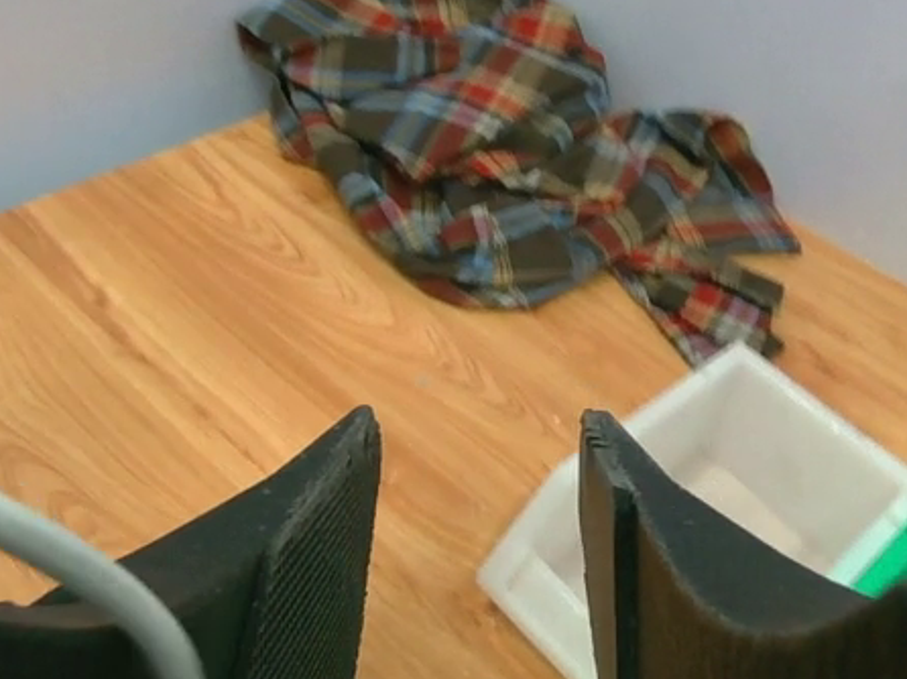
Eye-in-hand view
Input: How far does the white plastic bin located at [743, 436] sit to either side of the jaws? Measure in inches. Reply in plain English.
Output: The arm's lateral step to align the jaws with the white plastic bin located at [743, 436] is 5.1 inches right.
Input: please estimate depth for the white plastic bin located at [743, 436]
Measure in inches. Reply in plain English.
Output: The range from the camera to the white plastic bin located at [743, 436] is 18.8 inches.
